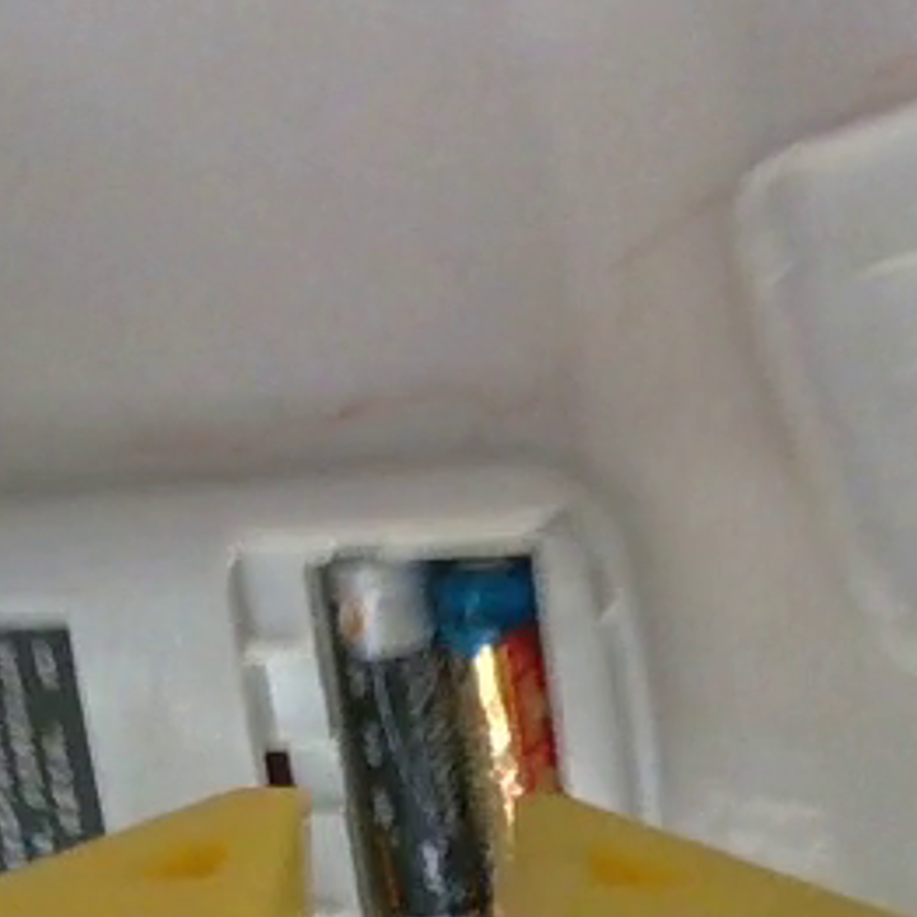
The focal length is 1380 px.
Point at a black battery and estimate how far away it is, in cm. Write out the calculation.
Position in the image: (407, 792)
Edges: (353, 769), (463, 750)
Apparent size = √((463 − 353)² + (769 − 750)²) = 112 px
Real size ≈ 1.1 cm
Depth = focal length × real size ÷ apparent size = 1380 × 1.1 ÷ 112 = 13.6 cm
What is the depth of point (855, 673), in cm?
13.3
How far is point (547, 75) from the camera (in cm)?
12.9
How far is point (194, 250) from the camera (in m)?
0.140
